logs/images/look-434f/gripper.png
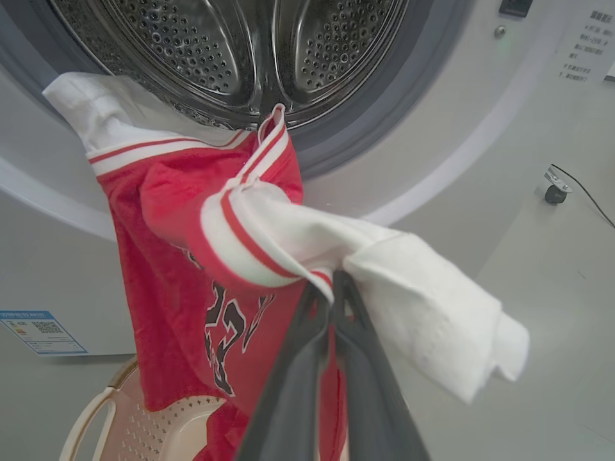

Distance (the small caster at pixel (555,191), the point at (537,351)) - 53.5 cm
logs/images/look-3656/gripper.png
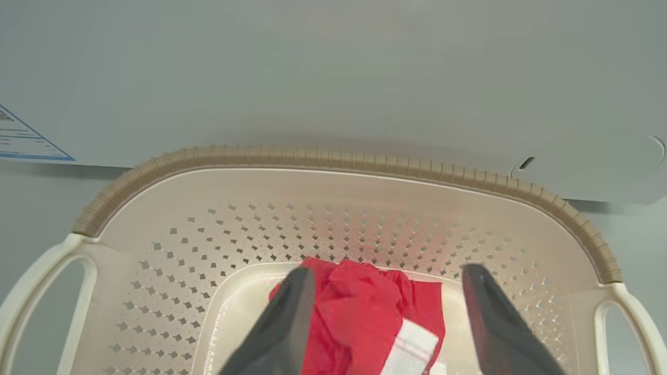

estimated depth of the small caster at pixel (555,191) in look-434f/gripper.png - 83.2 cm
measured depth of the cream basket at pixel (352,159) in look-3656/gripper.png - 21.2 cm
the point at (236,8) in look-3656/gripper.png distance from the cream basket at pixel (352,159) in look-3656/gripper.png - 8.7 cm
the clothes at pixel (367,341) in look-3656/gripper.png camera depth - 21.8 cm
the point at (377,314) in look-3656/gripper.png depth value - 23.6 cm
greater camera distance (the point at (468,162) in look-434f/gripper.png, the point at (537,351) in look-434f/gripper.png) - the point at (537,351) in look-434f/gripper.png
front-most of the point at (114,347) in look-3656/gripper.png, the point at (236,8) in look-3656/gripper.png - the point at (236,8) in look-3656/gripper.png
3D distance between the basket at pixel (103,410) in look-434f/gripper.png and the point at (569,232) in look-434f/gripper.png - 101.5 cm
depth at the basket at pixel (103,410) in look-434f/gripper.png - 29.5 cm
